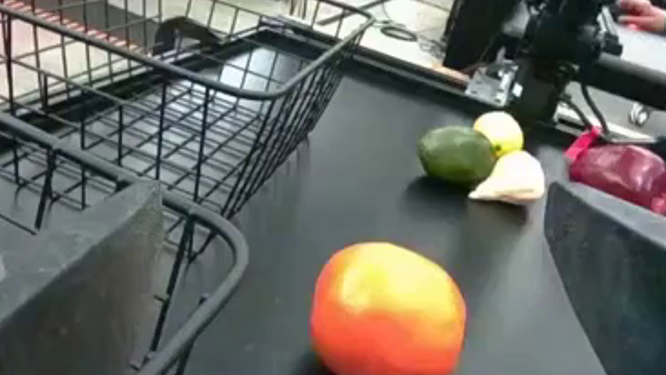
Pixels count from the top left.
relative position of the orange seen at x=390, y=314 wrt fingertips in gripper coords
Reply in plain English.
Answer: In the end effector's own frame, reaching the orange seen at x=390, y=314 takes a move of 27 mm to the right, 123 mm down and 119 mm forward.
